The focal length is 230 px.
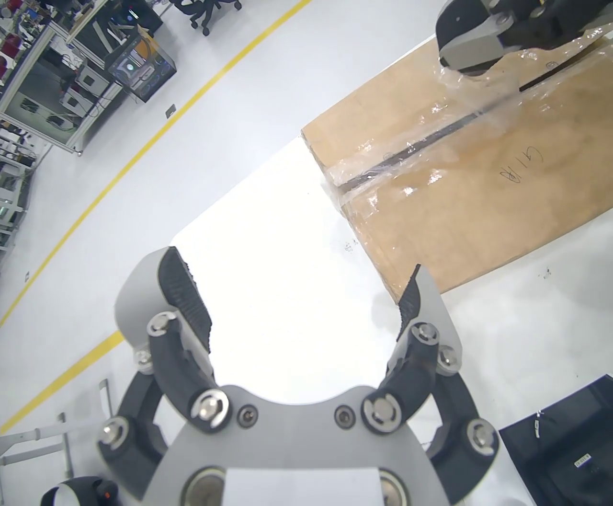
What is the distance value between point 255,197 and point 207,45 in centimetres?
242.9

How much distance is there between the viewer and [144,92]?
2.103 m

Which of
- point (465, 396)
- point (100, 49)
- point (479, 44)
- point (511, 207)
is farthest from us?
point (100, 49)

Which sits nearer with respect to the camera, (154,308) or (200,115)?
(154,308)

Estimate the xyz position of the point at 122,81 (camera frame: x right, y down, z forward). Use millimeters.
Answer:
(-1640, -1613, 1977)

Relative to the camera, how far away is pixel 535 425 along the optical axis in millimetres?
475

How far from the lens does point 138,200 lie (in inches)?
71.28

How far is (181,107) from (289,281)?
2.185 metres

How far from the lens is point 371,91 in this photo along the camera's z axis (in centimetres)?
26.0

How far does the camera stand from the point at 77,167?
99.37 inches

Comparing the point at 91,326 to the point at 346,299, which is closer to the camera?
the point at 346,299

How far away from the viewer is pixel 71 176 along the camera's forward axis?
2.553 meters

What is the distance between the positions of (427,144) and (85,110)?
138.51 inches

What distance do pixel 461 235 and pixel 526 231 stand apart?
0.158 feet

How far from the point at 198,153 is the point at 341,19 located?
51.15 inches

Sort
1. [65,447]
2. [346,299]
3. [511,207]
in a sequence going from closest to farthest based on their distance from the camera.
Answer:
[511,207]
[346,299]
[65,447]

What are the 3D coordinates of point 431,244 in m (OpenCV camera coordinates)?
(0.116, -0.009, 0.198)

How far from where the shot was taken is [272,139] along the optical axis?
1.378 m

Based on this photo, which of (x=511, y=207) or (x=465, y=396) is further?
(x=511, y=207)

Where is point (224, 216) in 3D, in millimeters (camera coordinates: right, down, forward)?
(-176, -91, 545)

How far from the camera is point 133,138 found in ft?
6.897

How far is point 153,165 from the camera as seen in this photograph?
1.847 m

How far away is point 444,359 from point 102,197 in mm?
2834
